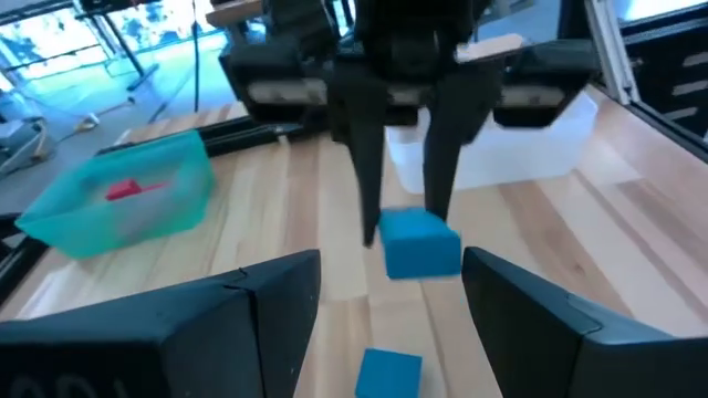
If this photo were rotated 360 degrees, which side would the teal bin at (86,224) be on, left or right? left
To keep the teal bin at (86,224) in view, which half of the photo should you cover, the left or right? right
